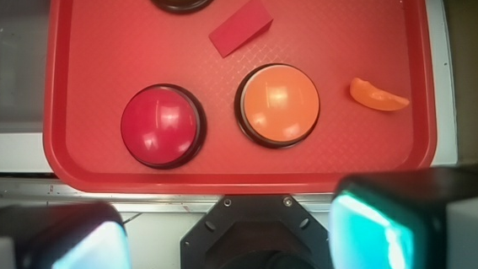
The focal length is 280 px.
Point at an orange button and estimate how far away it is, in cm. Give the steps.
Position in the image: (278, 104)
Edges: (279, 64), (279, 147)
Span in pixels = 147 − 64 = 83 px
True span ≈ 8.0 cm
Depth = focal length × true span / span in pixels = 280 × 8.0 / 83 = 27.0 cm
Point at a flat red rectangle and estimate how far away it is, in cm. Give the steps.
Position in the image: (240, 27)
Edges: (215, 46), (266, 9)
Span in pixels = √((266 − 215)² + (46 − 9)²) = 63 px
True span ≈ 6.5 cm
Depth = focal length × true span / span in pixels = 280 × 6.5 / 63 = 28.9 cm
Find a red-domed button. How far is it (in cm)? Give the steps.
Position in the image: (159, 125)
Edges: (141, 162), (177, 91)
Span in pixels = √((177 − 141)² + (162 − 91)²) = 80 px
True span ≈ 7.7 cm
Depth = focal length × true span / span in pixels = 280 × 7.7 / 80 = 26.9 cm
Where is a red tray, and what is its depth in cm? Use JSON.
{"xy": [96, 23], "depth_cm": 30.4}
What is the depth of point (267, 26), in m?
0.289
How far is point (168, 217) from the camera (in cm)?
29.0
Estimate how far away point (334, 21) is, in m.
0.304
